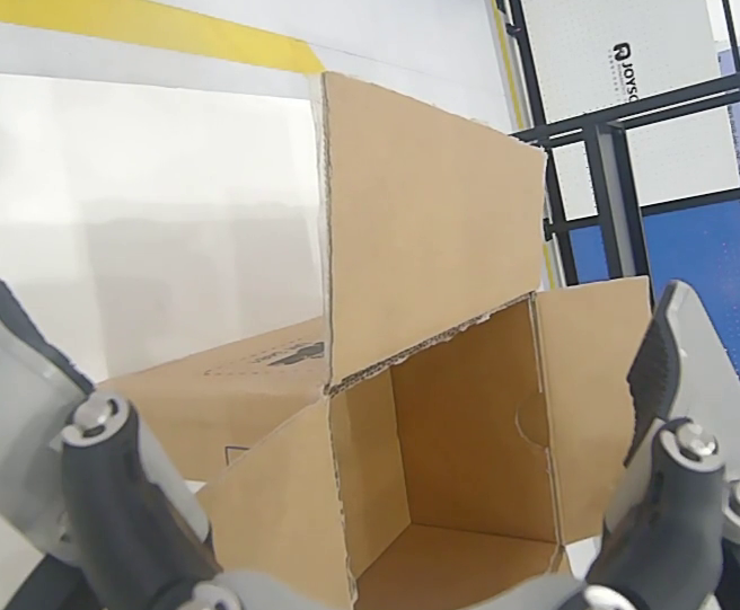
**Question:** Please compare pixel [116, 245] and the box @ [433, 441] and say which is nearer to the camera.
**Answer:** Pixel [116, 245]

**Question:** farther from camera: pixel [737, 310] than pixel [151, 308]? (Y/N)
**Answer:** Y

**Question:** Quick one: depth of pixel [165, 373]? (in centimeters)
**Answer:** Roughly 29.9cm

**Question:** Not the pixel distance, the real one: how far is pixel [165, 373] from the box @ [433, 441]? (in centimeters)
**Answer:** Roughly 30.4cm

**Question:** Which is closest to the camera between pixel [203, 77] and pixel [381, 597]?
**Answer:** Pixel [381, 597]

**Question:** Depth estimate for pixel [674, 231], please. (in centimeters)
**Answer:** Roughly 274.0cm

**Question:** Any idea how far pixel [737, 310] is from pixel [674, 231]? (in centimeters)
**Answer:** Roughly 51.0cm

